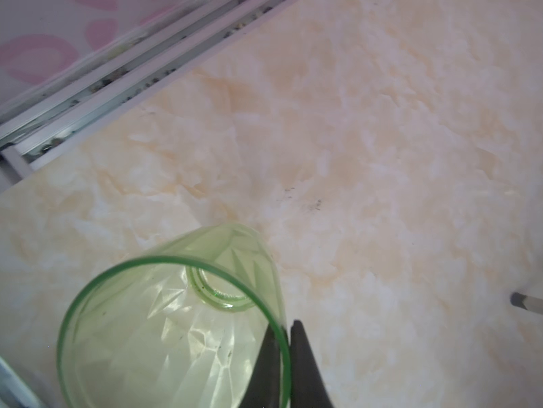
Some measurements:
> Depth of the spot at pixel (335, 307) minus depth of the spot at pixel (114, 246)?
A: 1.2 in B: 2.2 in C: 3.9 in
A
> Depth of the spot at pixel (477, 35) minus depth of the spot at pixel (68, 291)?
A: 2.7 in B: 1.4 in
A
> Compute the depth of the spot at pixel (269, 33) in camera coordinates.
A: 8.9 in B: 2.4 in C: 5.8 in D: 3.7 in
A
